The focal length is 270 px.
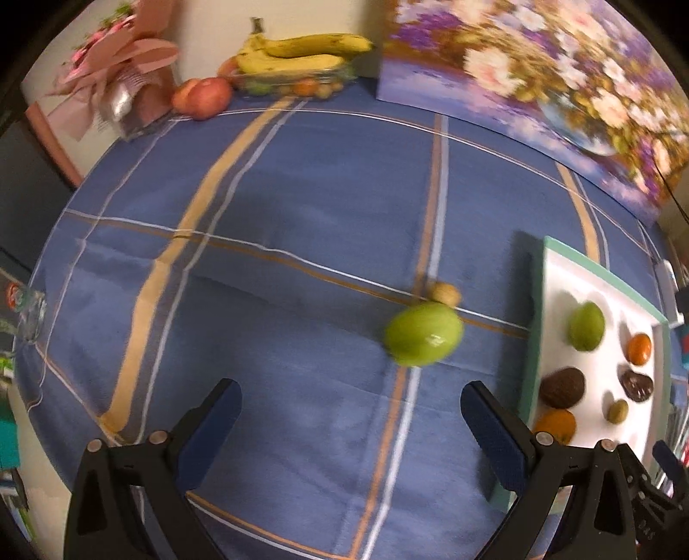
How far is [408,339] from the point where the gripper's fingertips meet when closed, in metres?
0.045

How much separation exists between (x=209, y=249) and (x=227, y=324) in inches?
2.95

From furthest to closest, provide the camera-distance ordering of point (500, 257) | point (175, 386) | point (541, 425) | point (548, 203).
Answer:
point (548, 203)
point (500, 257)
point (175, 386)
point (541, 425)

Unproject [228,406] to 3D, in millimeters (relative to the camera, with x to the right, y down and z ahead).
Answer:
(-46, 40, 89)

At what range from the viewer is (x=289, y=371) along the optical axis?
0.576 ft

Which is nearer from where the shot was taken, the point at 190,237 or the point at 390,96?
the point at 190,237

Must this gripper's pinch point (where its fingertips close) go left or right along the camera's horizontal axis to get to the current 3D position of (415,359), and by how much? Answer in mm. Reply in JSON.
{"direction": "right", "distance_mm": 41}

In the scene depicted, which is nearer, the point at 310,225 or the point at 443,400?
the point at 443,400

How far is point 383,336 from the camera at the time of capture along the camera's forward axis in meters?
0.185

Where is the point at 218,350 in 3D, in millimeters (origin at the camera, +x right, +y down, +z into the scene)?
(-97, 36, 179)

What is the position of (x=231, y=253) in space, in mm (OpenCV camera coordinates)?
(-100, -42, 207)

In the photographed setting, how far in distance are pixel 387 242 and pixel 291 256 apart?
7.9 centimetres

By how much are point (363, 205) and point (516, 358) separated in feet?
0.606

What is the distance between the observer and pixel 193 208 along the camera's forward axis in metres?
0.226

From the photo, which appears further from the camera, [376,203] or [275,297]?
[376,203]

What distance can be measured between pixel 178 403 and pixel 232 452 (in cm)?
5.8

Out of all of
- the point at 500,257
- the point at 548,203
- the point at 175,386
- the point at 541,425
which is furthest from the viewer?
the point at 548,203

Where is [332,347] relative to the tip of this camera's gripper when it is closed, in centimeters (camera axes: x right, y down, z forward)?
(-1.1, -0.4, 5.1)

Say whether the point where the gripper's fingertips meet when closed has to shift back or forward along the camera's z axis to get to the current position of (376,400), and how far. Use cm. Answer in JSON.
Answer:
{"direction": "forward", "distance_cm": 3.9}

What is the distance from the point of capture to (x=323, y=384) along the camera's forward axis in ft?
0.568

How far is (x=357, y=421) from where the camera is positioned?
0.540 feet

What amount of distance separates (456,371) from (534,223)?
0.184m

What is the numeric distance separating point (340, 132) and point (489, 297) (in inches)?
9.51

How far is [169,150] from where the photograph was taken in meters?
0.272

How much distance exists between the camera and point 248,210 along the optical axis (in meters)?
0.222

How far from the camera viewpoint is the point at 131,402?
0.160 meters

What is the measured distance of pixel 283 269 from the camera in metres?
0.202
